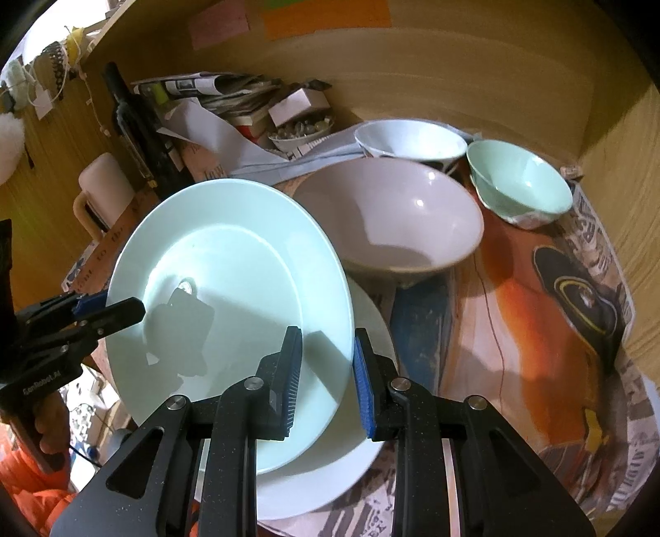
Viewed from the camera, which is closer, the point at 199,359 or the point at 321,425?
the point at 321,425

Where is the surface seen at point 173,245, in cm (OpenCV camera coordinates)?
(-10.3, -1.9, 15.3)

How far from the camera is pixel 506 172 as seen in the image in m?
0.261

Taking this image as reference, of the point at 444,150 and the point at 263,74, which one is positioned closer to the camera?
the point at 444,150

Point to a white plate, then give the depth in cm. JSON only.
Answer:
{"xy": [344, 440], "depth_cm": 11.7}

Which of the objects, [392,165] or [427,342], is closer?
[427,342]

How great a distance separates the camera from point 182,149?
0.340 meters

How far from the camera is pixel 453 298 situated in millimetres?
188

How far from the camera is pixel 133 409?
0.383ft

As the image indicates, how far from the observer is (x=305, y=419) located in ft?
0.351

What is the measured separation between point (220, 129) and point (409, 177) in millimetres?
286

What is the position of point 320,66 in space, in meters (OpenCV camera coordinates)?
(-0.004, -0.333, 0.312)

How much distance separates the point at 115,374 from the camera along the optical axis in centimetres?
12.4

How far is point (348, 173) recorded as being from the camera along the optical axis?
0.244m

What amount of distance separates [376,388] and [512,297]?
0.574 feet

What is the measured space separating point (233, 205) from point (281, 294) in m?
0.061

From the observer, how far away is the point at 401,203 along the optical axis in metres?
0.243

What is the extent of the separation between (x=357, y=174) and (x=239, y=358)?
204mm

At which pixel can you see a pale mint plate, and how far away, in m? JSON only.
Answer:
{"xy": [230, 280], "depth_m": 0.142}

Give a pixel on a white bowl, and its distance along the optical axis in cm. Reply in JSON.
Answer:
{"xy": [408, 141], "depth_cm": 32.4}

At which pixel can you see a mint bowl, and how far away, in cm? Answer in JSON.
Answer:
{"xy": [519, 181], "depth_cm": 25.3}

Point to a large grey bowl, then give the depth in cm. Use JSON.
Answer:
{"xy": [395, 215], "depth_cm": 24.8}
